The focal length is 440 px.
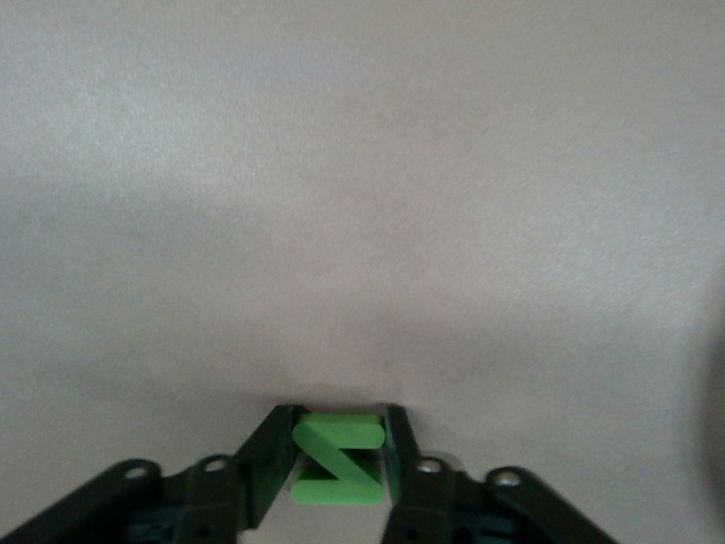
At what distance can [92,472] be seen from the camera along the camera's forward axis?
15.5 centimetres

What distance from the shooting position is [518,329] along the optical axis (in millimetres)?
153

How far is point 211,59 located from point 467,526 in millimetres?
159

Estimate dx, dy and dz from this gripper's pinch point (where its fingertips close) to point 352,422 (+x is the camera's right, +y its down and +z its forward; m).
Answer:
(0.006, -0.014, -0.019)

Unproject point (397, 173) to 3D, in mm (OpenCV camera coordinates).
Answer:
(11, -35, 149)

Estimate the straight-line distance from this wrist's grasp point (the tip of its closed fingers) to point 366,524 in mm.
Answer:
30

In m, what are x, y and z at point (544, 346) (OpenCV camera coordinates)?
(0.063, 0.024, 0.154)

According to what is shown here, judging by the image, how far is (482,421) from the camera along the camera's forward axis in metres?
0.155

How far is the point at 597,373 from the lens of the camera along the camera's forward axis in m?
0.155

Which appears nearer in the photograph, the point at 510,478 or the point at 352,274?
the point at 510,478

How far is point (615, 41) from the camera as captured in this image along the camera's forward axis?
147 millimetres

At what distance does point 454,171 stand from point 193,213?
0.296 feet

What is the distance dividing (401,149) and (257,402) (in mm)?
101

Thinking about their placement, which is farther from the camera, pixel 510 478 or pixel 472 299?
pixel 472 299

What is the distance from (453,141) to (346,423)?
0.332ft

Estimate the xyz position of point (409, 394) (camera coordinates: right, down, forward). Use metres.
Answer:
(0.015, 0.042, 0.154)

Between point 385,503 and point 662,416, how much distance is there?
104 millimetres

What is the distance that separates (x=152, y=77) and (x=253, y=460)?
4.99 inches

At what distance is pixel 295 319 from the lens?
0.499ft

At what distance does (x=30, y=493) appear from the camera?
0.508 ft

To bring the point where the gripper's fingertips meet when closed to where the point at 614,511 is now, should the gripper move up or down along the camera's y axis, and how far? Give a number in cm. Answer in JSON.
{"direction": "down", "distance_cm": 2.3}

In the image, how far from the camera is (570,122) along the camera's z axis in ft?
0.487

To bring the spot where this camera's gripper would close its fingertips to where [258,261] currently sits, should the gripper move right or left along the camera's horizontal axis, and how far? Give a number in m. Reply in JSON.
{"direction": "left", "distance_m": 0.026}

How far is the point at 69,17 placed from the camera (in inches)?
5.68
